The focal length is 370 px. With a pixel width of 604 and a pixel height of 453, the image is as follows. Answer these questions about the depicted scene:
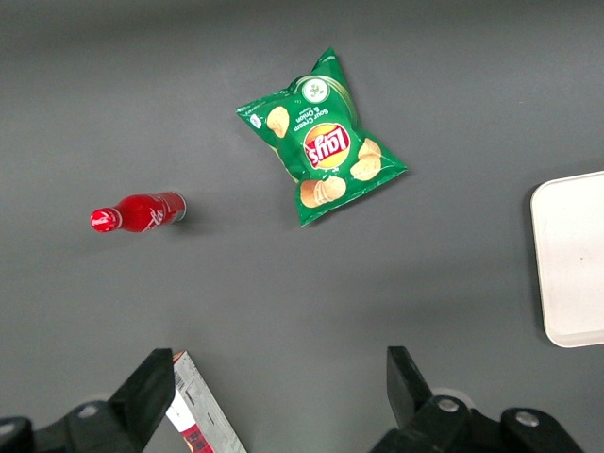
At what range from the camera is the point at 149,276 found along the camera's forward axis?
2.002ft

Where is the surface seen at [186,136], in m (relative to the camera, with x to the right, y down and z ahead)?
(-0.185, -0.148, 0.570)

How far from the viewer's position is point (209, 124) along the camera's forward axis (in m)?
0.567

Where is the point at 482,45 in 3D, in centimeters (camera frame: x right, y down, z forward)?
(26.0, -27.1, 53.1)

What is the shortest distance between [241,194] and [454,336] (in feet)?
1.385

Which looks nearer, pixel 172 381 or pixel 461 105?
pixel 172 381

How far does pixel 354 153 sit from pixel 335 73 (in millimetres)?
120

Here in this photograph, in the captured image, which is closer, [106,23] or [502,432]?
[502,432]

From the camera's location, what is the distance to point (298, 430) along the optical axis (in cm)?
65.4

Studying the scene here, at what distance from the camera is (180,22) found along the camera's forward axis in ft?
1.783

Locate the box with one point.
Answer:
(204, 414)

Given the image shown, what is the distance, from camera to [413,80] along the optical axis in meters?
0.544

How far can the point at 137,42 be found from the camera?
54.9cm

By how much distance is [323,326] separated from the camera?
617 millimetres

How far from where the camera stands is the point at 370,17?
536 millimetres

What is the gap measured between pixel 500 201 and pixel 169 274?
0.543 metres

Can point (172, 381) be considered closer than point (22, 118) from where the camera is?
Yes

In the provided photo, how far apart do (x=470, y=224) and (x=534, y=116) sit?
0.596ft
